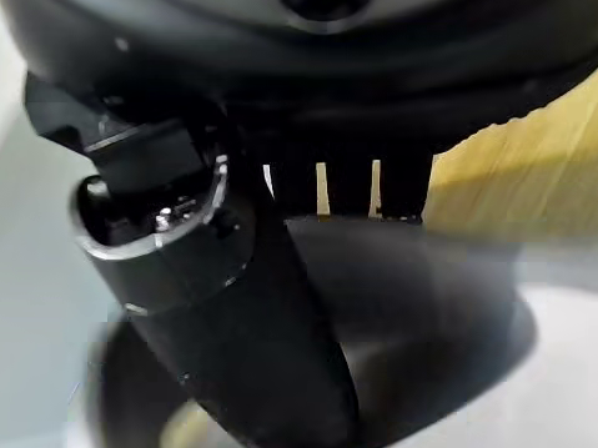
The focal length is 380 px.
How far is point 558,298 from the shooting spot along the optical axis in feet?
0.282

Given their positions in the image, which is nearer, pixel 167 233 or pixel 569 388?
pixel 167 233

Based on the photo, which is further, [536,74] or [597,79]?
[597,79]

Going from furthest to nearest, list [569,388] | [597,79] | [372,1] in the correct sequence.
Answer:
[597,79] > [569,388] > [372,1]

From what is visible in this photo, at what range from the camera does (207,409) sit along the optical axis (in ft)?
0.234

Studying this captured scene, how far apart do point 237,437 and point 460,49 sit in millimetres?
80

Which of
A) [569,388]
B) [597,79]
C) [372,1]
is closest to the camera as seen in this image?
[372,1]

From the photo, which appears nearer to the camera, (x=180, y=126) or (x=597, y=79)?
(x=180, y=126)

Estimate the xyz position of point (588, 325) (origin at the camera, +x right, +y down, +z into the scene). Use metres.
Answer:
(0.063, 0.022, 0.079)

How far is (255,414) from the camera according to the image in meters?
0.072

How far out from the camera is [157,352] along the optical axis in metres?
0.063

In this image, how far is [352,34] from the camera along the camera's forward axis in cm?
4.7

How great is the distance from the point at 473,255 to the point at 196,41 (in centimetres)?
7.6

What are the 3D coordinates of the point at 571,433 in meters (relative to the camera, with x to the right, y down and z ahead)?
(0.052, 0.040, 0.067)

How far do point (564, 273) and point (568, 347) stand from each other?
0.020 metres

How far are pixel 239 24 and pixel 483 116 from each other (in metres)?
0.040

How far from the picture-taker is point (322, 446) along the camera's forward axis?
82mm

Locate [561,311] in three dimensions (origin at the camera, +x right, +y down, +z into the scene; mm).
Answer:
(61, 20, 84)

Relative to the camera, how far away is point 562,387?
0.241 ft

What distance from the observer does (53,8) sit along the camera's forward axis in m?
0.045

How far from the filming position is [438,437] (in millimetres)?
76

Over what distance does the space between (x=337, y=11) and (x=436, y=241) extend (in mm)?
66
